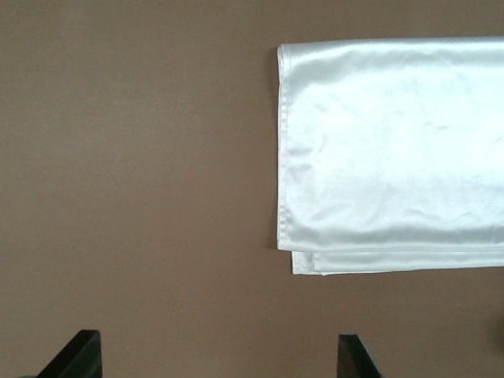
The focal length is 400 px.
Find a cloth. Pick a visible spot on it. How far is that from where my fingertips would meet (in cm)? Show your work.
Where the fingertips would meet: pixel (220, 352), depth ~ 16.4 cm
Cloth: pixel (428, 149), depth ~ 62.4 cm
Ahead = object depth - fingertip depth = 62.4 - 16.4 = 46.0 cm
Right of the fingertips ~ 29.4 cm
Down from the fingertips ~ -14.1 cm
Total distance = sqrt(ahead**2 + right**2 + down**2) = sqrt(46.0**2 + 29.4**2 + (-14.1)**2) = 56.4 cm
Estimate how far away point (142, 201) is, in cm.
63.2
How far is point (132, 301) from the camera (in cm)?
65.1
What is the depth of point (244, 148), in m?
0.624
